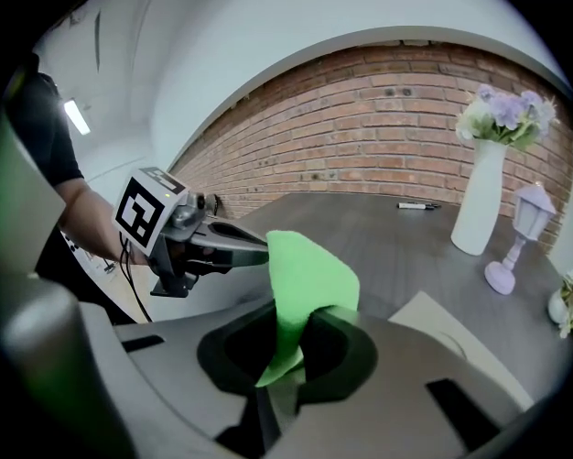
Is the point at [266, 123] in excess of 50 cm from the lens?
Yes
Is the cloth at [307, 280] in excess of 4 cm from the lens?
Yes
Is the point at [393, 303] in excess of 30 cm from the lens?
No
